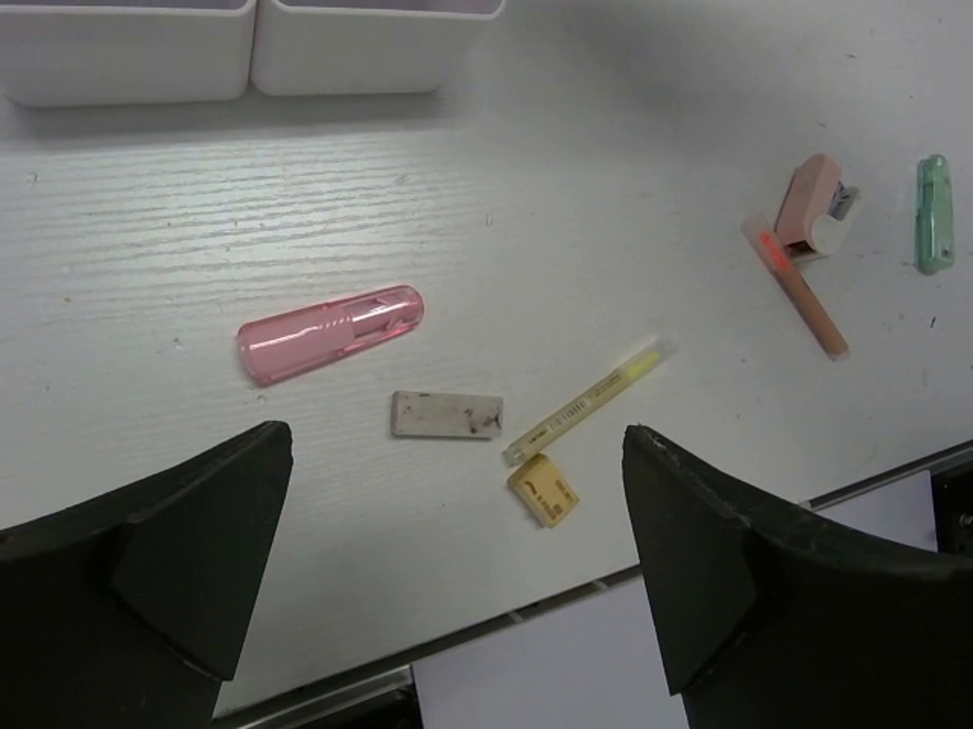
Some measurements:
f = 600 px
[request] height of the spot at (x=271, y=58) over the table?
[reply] 35 mm
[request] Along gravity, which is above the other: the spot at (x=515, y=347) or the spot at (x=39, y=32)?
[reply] The spot at (x=39, y=32)
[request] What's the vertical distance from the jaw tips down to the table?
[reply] 142 mm
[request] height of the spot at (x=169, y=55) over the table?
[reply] 43 mm
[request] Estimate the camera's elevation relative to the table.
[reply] 282 mm
